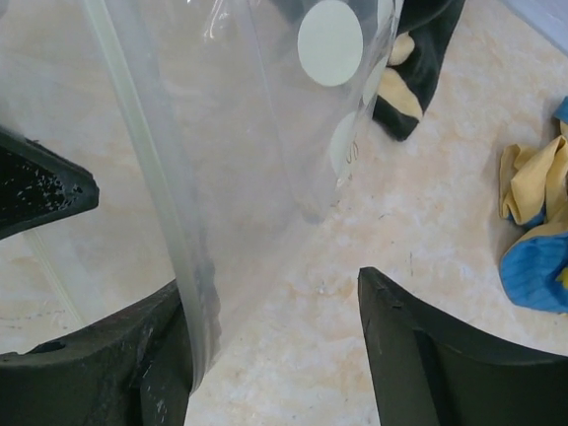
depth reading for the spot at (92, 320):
292 millimeters
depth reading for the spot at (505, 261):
408 millimeters
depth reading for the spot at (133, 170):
320 millimeters
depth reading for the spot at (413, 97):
408 millimeters
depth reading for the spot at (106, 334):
84 millimeters
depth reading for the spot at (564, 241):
404 millimeters
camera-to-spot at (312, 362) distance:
336 millimeters
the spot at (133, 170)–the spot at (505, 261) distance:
383 millimeters
